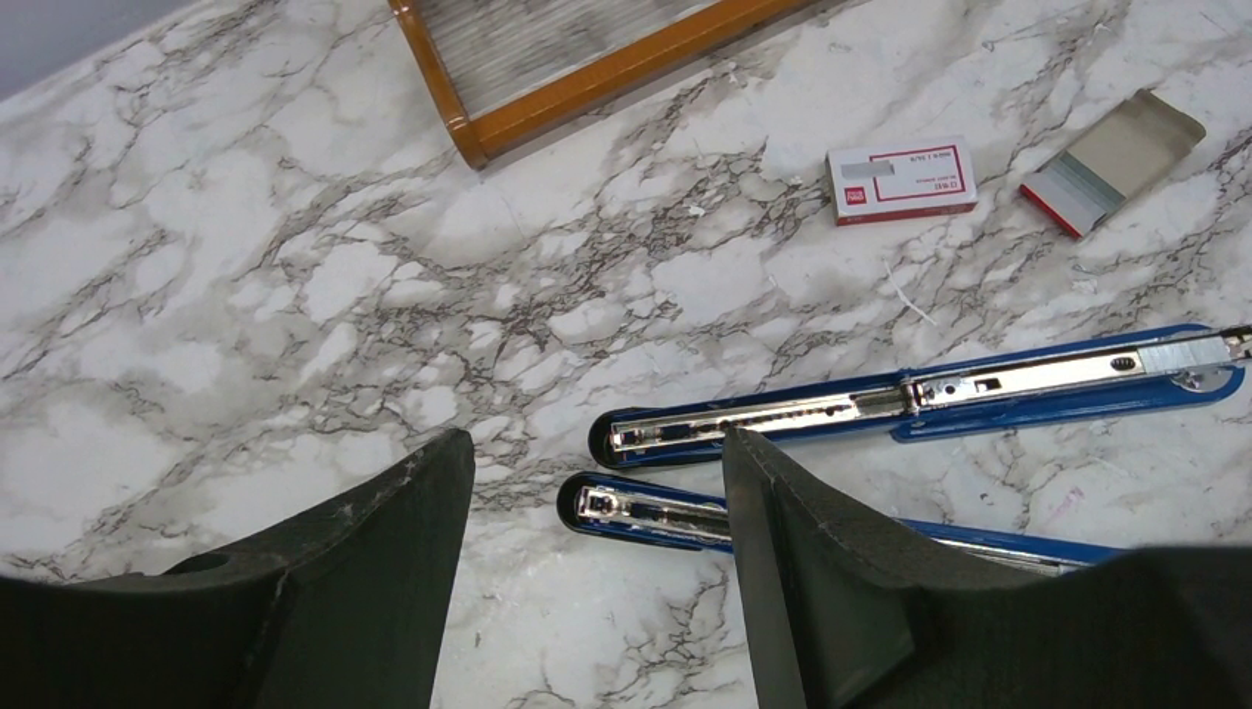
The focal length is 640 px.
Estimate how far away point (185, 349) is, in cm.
36.6
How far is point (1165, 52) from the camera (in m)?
0.331
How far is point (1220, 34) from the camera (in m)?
0.329
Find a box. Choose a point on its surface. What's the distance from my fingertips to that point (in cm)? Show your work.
Where the fingertips would meet: at (600, 443), depth ≈ 14.9 cm
Box: at (901, 180), depth ≈ 32.1 cm
Ahead = object depth - fingertip depth = 32.1 - 14.9 = 17.2 cm
Right of the fingertips ≈ 14.3 cm
Down from the fingertips ≈ -11.0 cm
Total distance = sqrt(ahead^2 + right^2 + down^2) = sqrt(17.2^2 + 14.3^2 + (-11.0)^2) = 24.9 cm
